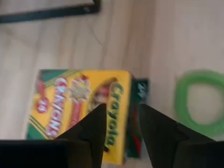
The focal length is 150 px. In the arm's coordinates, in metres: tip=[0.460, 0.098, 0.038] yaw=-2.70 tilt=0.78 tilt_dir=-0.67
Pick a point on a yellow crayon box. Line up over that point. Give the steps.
Yellow crayon box: pixel (83, 109)
Where the gripper would land: (127, 113)
Gap right in the picture ≈ -0.038 m
Gap up in the picture ≈ 0.005 m
Picture right, in the arm's axes = (cos(yaw), sin(yaw)) = (cos(-2.70), sin(-2.70)) = (-0.904, -0.427)
Picture up, in the arm's axes = (-sin(yaw), cos(yaw)) = (0.427, -0.904)
Move = gap right × picture right + gap up × picture up = -0.038 × (-0.904, -0.427) + 0.005 × (0.427, -0.904) = (0.036, 0.012) m
Goal = tip + move = (0.460, 0.098) + (0.036, 0.012) = (0.496, 0.110) m
Length of the move = √(0.036² + 0.012²) = 0.038 m
Lined up before moving (within 0.02 m)? 0.038 ≥ 0.02, so no
